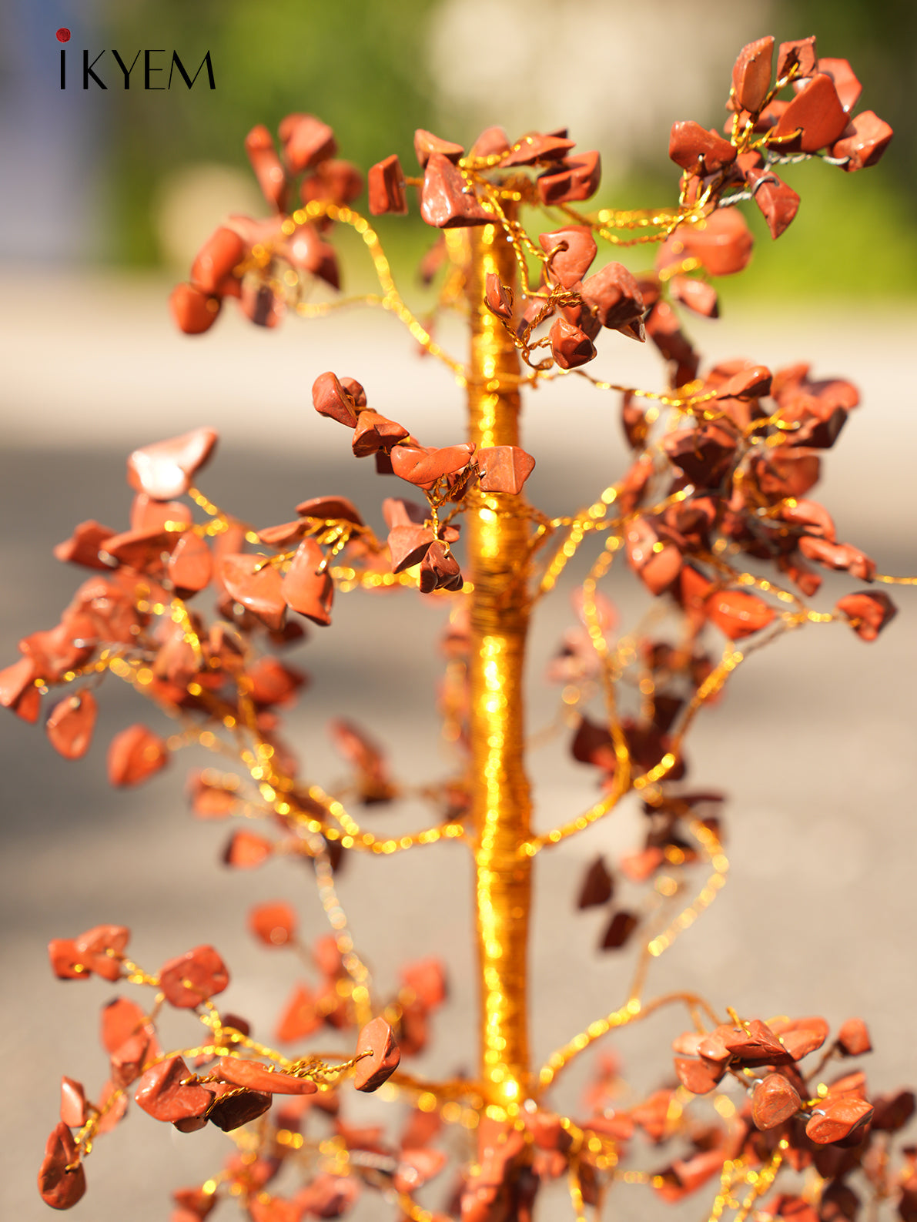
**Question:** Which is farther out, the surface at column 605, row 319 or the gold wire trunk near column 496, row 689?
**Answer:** the gold wire trunk near column 496, row 689

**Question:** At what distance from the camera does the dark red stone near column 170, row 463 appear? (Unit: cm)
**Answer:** Roughly 17.2 cm.

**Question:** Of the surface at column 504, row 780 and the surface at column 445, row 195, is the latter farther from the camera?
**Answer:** Nope

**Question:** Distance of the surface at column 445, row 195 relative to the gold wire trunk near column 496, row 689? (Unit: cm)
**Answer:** It's about 5.1 cm.

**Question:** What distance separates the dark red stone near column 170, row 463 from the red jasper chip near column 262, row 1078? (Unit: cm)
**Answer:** That's roughly 5.8 cm.

